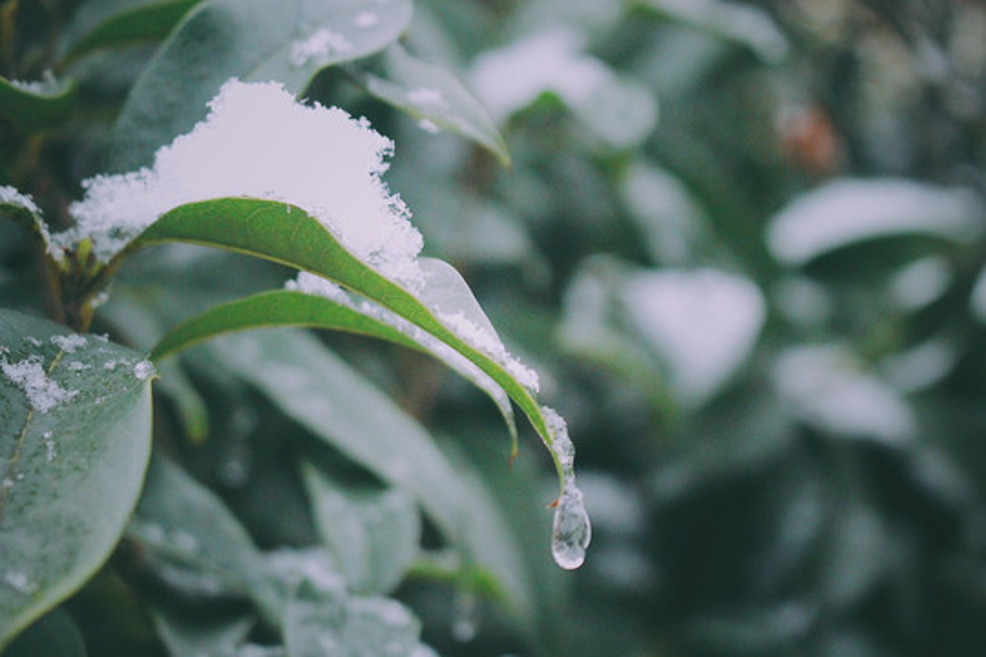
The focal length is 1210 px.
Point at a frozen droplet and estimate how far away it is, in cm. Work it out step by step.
Position in the image: (570, 530)
Edge pixels: (568, 568), (572, 484)
Apparent size = √((572 - 568)² + (568 - 484)²) = 84 px
Physical size ≈ 1.1 cm
Depth = focal length · physical size / apparent size = 1210 · 1.1 / 84 = 15.8 cm
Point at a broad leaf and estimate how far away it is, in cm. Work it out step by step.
Position in the image: (325, 261)
Edge pixels: (190, 203), (552, 433)
Apparent size = √((552 - 190)² + (433 - 203)²) = 429 px
Physical size ≈ 5.5 cm
Depth = focal length · physical size / apparent size = 1210 · 5.5 / 429 = 15.5 cm
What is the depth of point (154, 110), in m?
0.19
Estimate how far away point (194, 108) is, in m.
0.19
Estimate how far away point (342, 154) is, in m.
0.16
